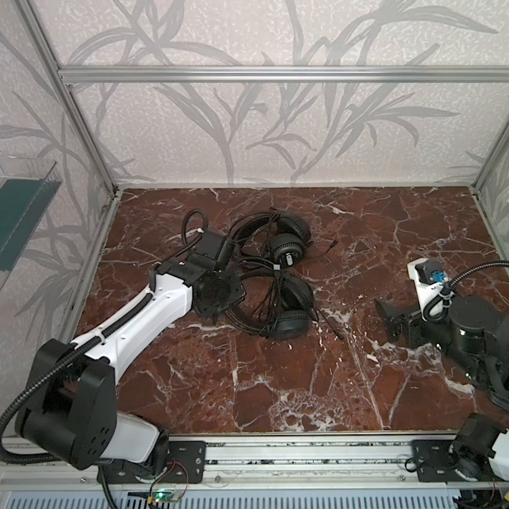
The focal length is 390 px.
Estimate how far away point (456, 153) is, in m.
1.19
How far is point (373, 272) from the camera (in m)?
1.04
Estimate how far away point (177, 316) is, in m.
0.58
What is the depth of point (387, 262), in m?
1.06
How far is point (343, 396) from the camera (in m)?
0.83
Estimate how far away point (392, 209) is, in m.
1.19
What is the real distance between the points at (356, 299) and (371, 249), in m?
0.17
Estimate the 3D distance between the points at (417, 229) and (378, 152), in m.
0.26
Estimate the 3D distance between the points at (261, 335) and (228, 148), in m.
0.58
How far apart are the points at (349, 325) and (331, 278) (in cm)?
13.4
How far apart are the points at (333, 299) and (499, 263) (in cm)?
48.3
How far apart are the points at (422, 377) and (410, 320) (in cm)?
34.5
